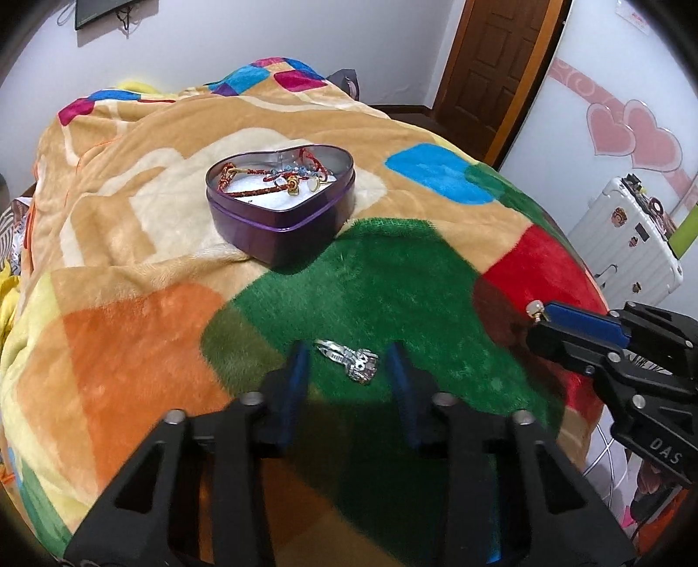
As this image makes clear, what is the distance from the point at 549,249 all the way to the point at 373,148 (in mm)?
184

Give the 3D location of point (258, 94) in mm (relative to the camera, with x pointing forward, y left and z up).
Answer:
(508, 220, 453)

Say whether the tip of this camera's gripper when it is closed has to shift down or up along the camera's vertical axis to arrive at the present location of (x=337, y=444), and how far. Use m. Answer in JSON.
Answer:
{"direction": "down", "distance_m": 0.030}

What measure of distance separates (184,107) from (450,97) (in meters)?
2.04

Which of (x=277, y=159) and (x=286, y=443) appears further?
(x=277, y=159)

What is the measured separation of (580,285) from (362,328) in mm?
194

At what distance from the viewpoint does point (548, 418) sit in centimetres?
10.5

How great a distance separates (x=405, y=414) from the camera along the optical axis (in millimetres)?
78

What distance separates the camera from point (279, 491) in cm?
7.3

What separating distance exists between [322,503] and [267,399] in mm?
47

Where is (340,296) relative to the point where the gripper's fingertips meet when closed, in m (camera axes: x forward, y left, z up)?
(0.007, 0.005, 0.027)

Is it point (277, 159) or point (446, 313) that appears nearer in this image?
point (446, 313)

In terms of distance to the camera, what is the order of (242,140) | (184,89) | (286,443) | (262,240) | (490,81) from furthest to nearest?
(490,81), (184,89), (242,140), (262,240), (286,443)

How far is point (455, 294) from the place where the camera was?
14.4cm

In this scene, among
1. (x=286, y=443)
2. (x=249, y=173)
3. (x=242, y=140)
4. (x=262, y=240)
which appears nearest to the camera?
(x=286, y=443)

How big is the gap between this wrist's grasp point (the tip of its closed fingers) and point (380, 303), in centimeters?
2.9

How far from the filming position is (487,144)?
4.975 feet

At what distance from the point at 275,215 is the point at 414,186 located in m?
0.13

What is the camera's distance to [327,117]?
0.27 meters

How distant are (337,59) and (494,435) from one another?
1771mm

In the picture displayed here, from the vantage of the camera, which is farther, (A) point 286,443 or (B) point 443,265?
(B) point 443,265

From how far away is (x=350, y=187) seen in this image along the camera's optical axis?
15.9 centimetres

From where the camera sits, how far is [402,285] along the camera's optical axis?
0.14m

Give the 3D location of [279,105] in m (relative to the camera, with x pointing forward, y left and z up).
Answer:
(0.262, 0.084, 0.209)

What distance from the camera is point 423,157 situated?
23.8 cm

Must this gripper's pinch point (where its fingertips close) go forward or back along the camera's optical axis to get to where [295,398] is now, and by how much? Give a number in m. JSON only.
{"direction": "back", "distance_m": 0.047}

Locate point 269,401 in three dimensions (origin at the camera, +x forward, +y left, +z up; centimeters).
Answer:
(7.8, 2.6, -3.9)
